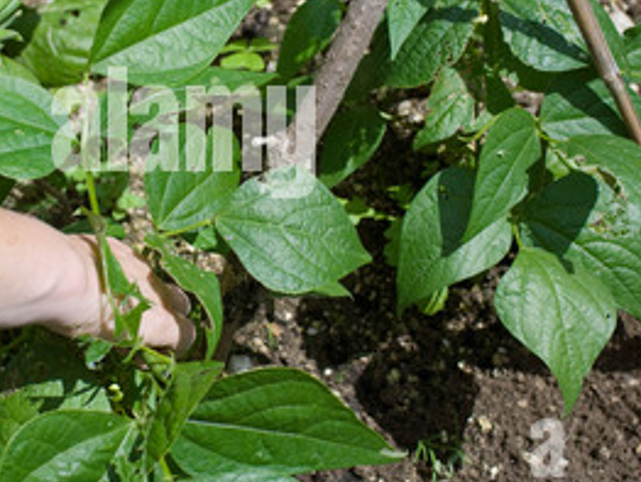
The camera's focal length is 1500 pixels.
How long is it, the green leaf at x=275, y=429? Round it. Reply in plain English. End to end, the green leaf at x=275, y=429 spans about 13 centimeters.
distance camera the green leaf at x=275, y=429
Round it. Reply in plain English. The z-distance from the camera to the green leaf at x=275, y=429 is 90 centimeters.
